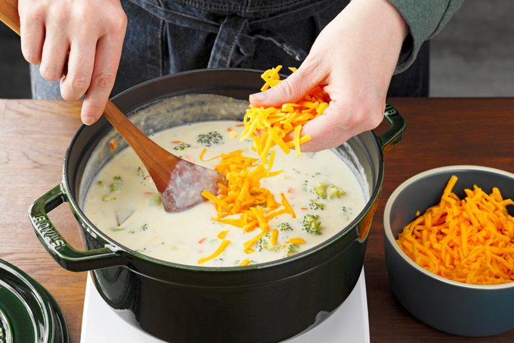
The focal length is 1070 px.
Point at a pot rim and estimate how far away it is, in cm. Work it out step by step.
Pixel: (199, 268)
Edge pixels: (63, 177), (370, 209)
Span in the image = √((370 − 63)² + (209 − 177)²) = 309 px
Actual span ≈ 23.1 cm
Distance = focal length × actual span / span in the image = 1070 × 23.1 / 309 = 80.0 cm
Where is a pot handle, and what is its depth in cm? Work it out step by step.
Pixel: (61, 243)
Edge pixels: (32, 204), (99, 268)
Span in the image = √((99 − 32)² + (268 − 204)²) = 93 px
Actual span ≈ 6.8 cm
Distance = focal length × actual span / span in the image = 1070 × 6.8 / 93 = 78.2 cm
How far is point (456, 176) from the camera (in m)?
0.965
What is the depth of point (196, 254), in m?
0.876
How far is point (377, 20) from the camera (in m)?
0.902
